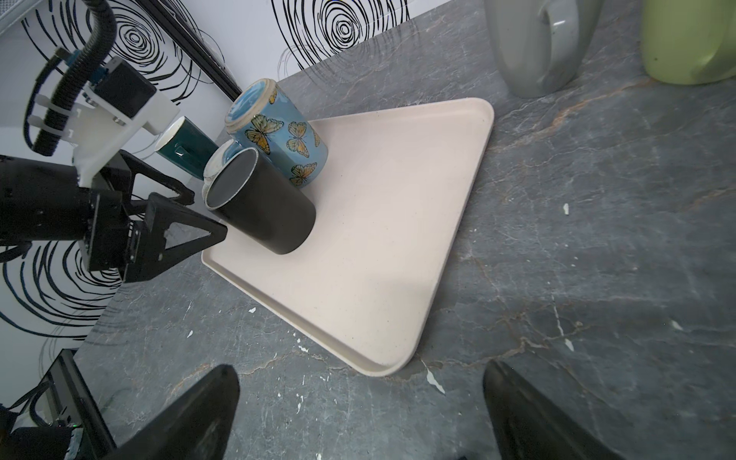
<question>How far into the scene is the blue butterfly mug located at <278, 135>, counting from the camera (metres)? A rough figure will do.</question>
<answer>0.31 m</answer>
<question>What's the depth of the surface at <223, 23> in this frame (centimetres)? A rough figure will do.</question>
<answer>66 cm</answer>
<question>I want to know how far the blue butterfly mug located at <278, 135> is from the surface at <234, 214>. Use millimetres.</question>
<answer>110 mm</answer>
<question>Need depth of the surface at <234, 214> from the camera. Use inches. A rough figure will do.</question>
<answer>10 in</answer>
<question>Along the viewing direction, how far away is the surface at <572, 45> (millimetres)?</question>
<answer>169 mm</answer>
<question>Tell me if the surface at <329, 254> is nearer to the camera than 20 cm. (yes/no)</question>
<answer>No</answer>
